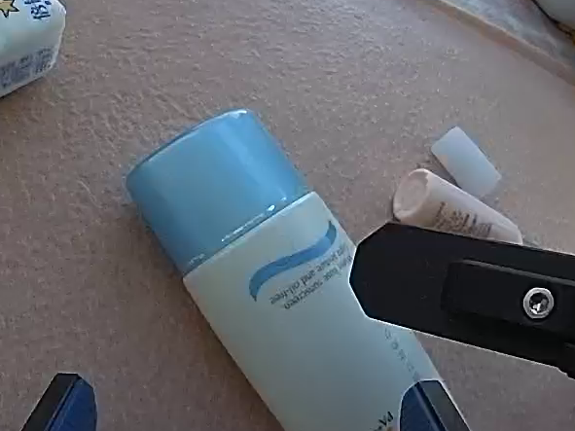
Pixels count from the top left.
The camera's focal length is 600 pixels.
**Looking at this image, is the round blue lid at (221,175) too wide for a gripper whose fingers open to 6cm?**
no

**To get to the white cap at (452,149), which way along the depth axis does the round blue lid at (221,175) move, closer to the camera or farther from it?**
farther

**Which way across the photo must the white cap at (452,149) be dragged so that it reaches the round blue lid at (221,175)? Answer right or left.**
left

